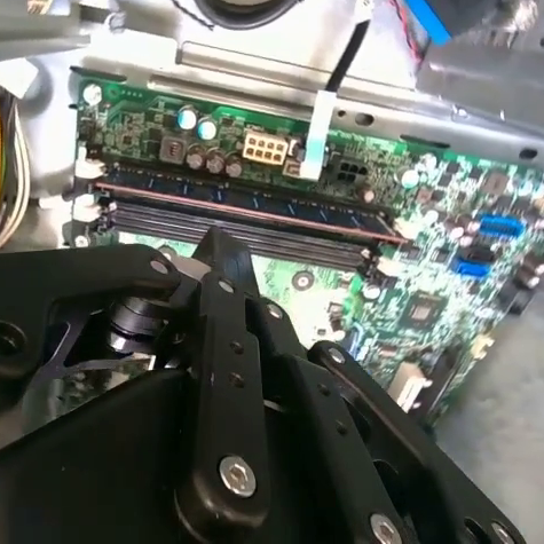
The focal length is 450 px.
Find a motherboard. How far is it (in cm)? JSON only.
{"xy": [396, 257], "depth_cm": 23.7}
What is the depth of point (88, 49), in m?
0.198
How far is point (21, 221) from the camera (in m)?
0.239
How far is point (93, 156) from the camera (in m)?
0.207
